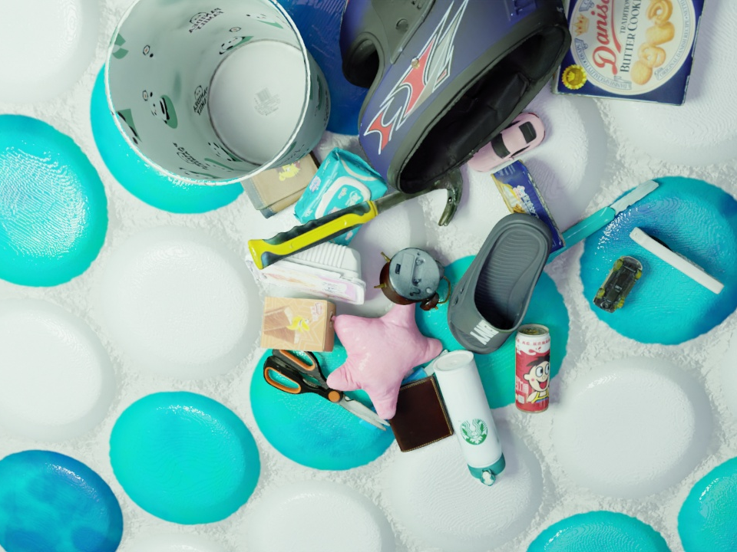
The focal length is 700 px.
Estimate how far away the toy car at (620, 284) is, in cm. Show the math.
Opposite edges: (634, 258), (603, 310)
Actual size ≈ 9.2 cm
Apparent size = sqrt((634 - 603)^2 + (310 - 258)^2) = 61 px
Distance from the camera = focal length * actual size / apparent size = 700 * 9.2 / 61 = 105.6 cm
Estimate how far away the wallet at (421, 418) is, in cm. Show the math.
Opposite edges: (406, 384), (428, 444)
Actual size ≈ 10.6 cm
Apparent size = sqrt((428 - 406)^2 + (444 - 384)^2) = 64 px
Distance from the camera = focal length * actual size / apparent size = 700 * 10.6 / 64 = 115.9 cm
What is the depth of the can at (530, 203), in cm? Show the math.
Opposite edges: (507, 163), (553, 252)
Actual size ≈ 14.4 cm
Apparent size = sqrt((553 - 507)^2 + (252 - 163)^2) = 100 px
Distance from the camera = focal length * actual size / apparent size = 700 * 14.4 / 100 = 100.8 cm
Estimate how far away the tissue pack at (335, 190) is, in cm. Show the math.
Opposite edges: (352, 153), (301, 223)
Actual size ≈ 12.7 cm
Apparent size = sqrt((352 - 301)^2 + (223 - 153)^2) = 87 px
Distance from the camera = focal length * actual size / apparent size = 700 * 12.7 / 87 = 102.2 cm
